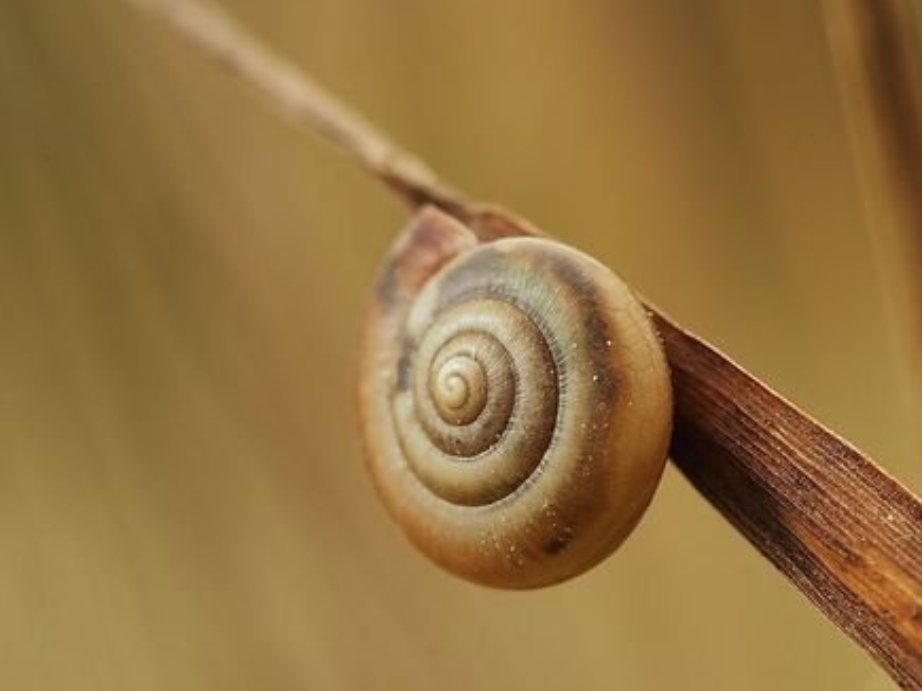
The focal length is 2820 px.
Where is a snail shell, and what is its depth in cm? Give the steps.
Pixel: (511, 403)
Opposite edges: (439, 213), (566, 577)
Size in the image = √((566 − 439)² + (577 − 213)²) = 386 px
True size ≈ 1.3 cm
Distance from the camera = focal length × true size ÷ size in the image = 2820 × 1.3 ÷ 386 = 9.5 cm
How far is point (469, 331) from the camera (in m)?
0.093
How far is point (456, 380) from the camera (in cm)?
9.3
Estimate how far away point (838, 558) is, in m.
0.082
